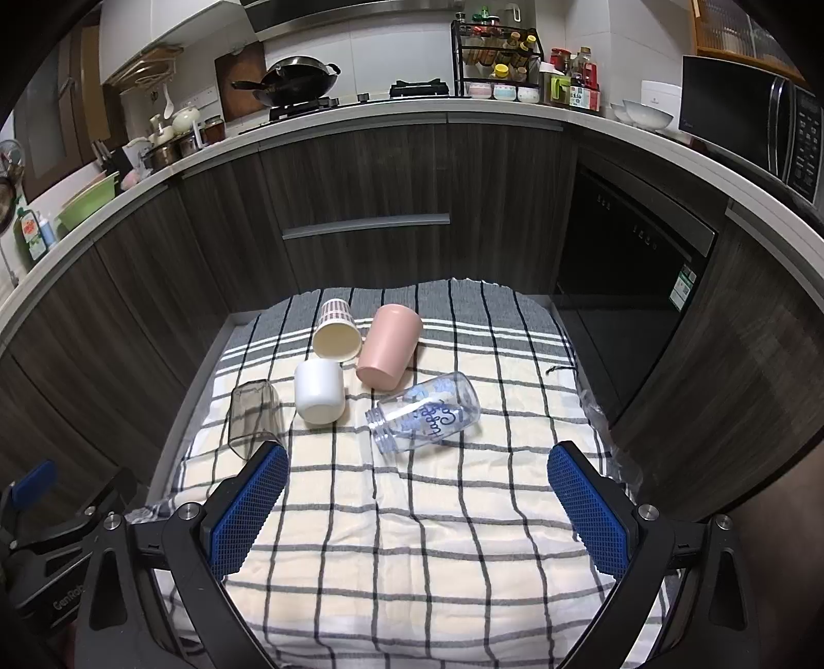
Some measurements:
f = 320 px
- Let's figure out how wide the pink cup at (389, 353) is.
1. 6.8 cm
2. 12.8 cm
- 1
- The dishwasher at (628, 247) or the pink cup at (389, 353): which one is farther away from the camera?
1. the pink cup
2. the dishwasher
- 2
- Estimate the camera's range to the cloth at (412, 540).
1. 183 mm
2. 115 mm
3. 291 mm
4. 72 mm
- 3
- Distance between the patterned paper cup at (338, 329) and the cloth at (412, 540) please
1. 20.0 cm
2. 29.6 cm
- 2
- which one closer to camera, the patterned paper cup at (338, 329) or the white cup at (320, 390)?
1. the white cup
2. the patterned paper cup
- 1
